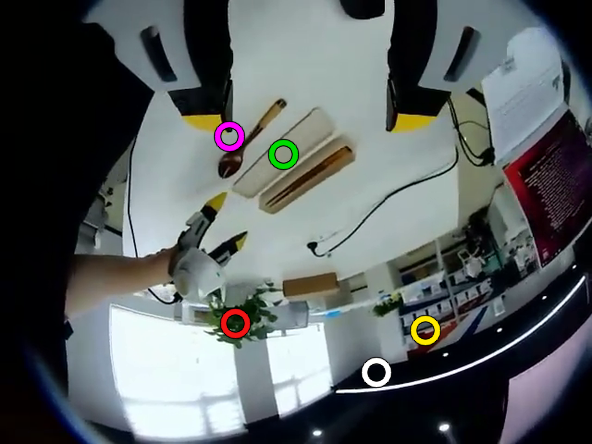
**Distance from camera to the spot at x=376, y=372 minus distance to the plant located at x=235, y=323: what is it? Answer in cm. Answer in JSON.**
{"result_cm": 252.6}

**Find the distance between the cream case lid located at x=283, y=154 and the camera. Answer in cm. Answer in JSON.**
{"result_cm": 34.1}

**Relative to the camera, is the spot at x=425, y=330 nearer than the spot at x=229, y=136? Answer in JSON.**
{"result": false}

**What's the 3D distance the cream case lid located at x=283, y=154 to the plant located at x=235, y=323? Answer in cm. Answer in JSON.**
{"result_cm": 94.5}

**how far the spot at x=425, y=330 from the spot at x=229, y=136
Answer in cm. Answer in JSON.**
{"result_cm": 468.9}

